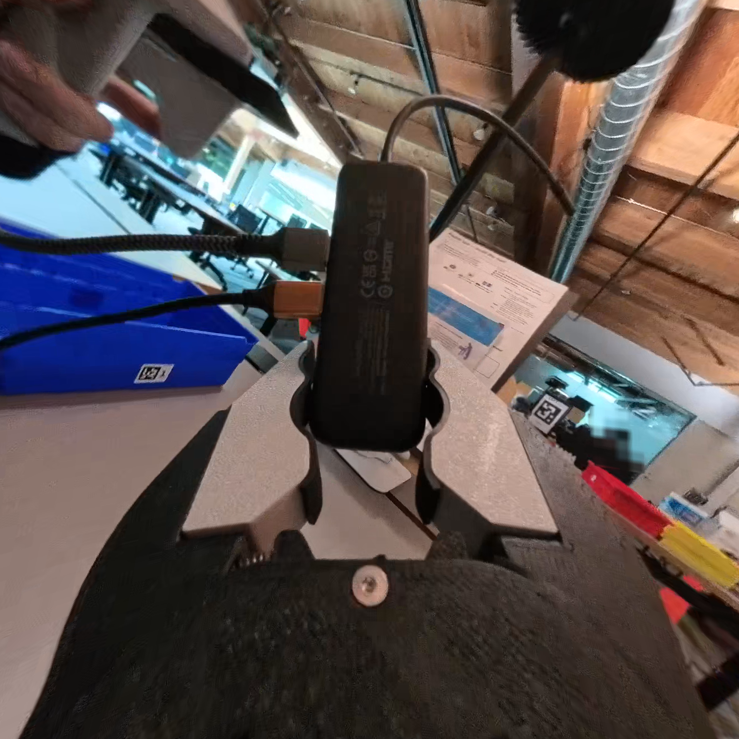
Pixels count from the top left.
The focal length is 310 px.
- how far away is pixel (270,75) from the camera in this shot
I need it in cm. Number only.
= 425.2
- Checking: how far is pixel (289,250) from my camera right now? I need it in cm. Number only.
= 11.8
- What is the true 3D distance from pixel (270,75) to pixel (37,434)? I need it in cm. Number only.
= 579.6
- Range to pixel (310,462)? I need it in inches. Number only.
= 2.9
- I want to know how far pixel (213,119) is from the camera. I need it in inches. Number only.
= 6.9
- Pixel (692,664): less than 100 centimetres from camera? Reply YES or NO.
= NO
